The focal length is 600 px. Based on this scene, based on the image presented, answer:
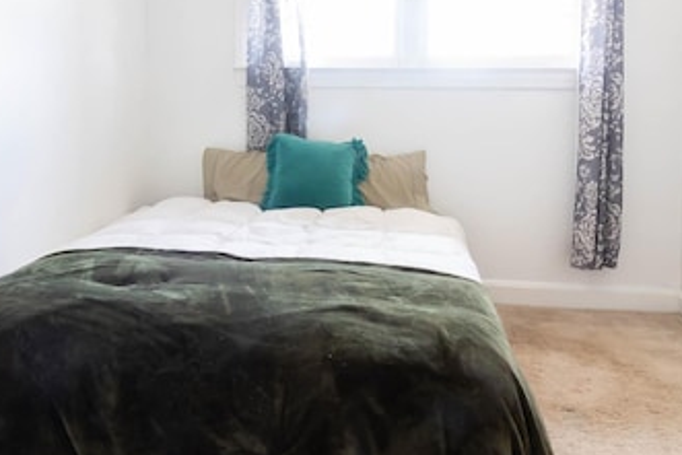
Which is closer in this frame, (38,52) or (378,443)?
(378,443)

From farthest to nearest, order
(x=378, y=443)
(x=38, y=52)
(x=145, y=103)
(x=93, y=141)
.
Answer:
(x=145, y=103)
(x=93, y=141)
(x=38, y=52)
(x=378, y=443)

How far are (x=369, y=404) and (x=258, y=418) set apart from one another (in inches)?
9.9

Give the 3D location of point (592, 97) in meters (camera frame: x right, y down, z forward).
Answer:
(1.29, -0.68, 3.16)

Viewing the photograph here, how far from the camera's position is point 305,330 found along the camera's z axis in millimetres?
1457

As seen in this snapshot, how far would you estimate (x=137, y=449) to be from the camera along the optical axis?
140 cm

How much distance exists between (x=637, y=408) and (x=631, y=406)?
0.02 meters

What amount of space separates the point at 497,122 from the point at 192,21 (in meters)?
1.86

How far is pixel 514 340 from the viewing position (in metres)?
2.96

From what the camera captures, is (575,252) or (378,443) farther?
(575,252)

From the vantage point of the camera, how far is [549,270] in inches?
136

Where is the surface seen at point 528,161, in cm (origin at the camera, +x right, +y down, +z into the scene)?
(102, -38, 338)

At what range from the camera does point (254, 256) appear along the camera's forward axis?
2.08 m

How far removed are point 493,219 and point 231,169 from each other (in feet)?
4.89

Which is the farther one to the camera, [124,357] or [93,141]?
[93,141]

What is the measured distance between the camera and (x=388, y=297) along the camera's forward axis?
5.51 ft

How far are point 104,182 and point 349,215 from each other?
128cm

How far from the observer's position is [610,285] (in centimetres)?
344

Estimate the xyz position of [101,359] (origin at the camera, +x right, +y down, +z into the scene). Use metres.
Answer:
(-0.57, 0.31, 1.42)

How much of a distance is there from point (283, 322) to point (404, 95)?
2182mm

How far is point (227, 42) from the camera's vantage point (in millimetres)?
3418

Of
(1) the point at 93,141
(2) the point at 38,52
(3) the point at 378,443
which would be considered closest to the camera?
(3) the point at 378,443

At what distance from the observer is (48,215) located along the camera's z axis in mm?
2498
